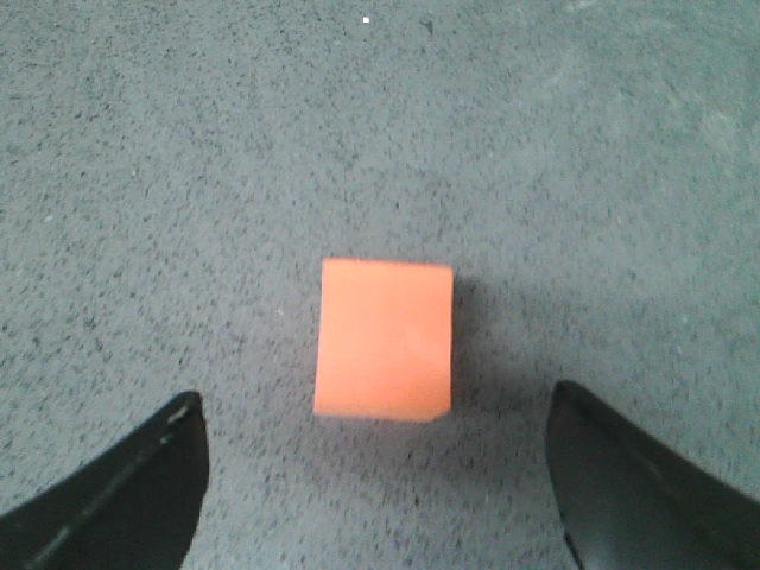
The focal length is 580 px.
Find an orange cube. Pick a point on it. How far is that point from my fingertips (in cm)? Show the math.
Where the fingertips would meet: pixel (391, 431), depth ≈ 11.7 cm
Orange cube: pixel (384, 367), depth ≈ 24.8 cm
Forward = object depth - fingertip depth = 24.8 - 11.7 = 13.1 cm
Right of the fingertips ≈ 0.0 cm
Down from the fingertips ≈ 0.9 cm
Straight-line distance = sqrt(forward^2 + right^2 + down^2) = sqrt(13.1^2 + 0.0^2 + 0.9^2) = 13.1 cm
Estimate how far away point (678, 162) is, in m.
0.375
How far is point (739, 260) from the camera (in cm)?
35.6
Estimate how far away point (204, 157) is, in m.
0.340
